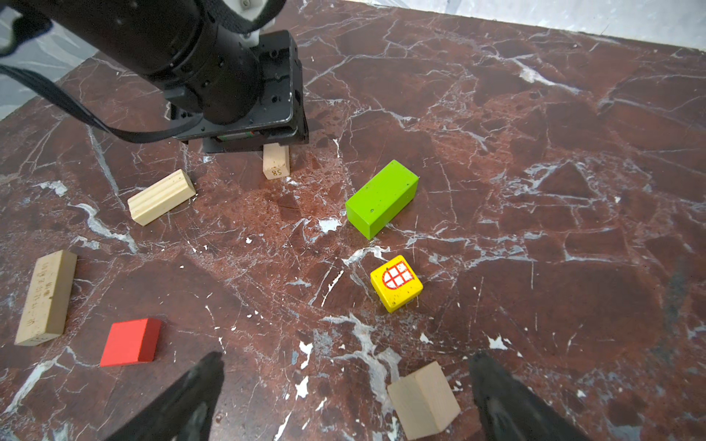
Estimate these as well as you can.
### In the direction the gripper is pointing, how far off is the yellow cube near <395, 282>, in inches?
Approx. 3.3 in.

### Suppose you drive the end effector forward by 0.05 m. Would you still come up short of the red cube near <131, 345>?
Yes

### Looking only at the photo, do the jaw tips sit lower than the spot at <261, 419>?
No.

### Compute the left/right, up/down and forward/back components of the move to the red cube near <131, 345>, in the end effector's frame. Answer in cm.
Shift 16.2 cm left, 7.7 cm down and 7.1 cm forward.

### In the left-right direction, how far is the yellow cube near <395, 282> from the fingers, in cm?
4.1 cm right.

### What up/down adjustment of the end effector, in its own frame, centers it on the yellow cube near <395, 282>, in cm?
You'd move 3.4 cm down.

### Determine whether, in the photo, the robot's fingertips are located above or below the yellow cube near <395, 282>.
The robot's fingertips appear below the yellow cube near <395, 282> in the photo.

